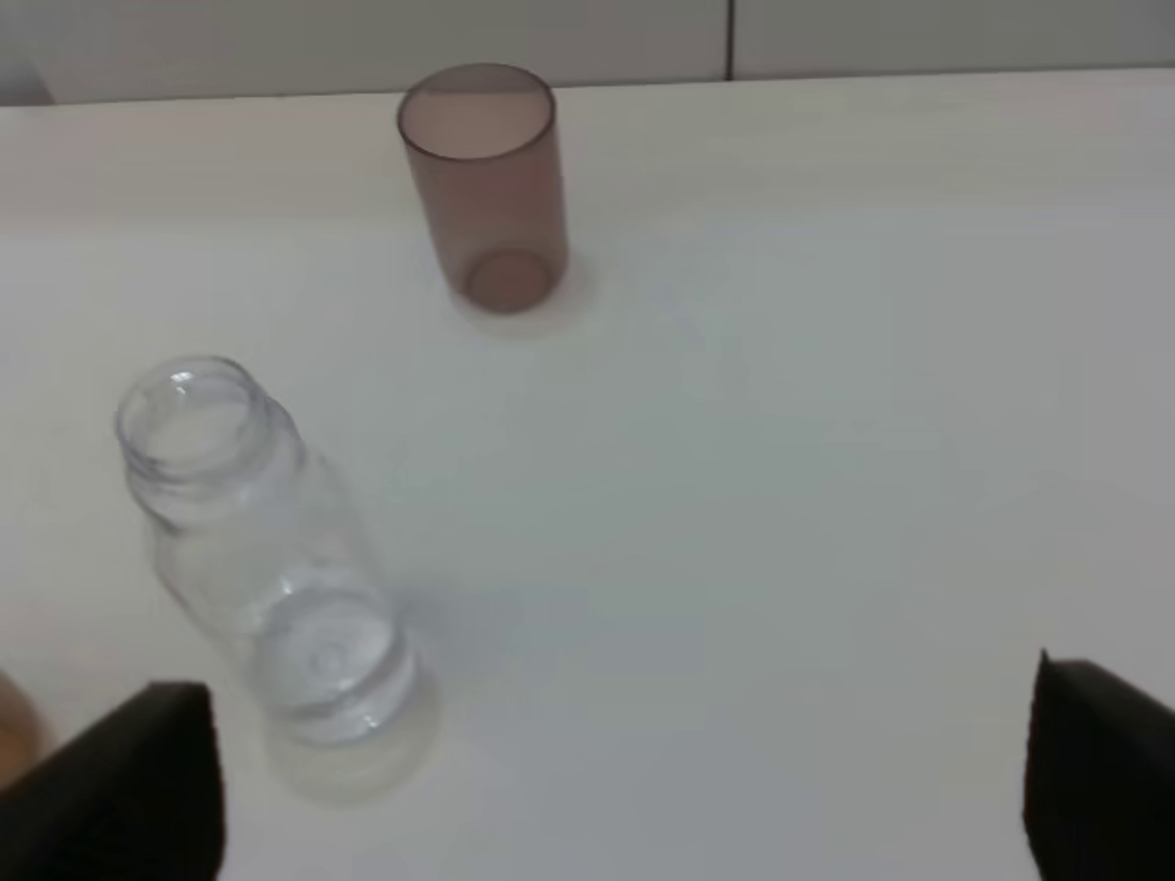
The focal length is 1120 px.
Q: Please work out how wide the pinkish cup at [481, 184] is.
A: 66 mm
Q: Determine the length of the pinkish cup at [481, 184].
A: 118 mm
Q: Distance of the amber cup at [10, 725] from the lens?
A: 413 mm
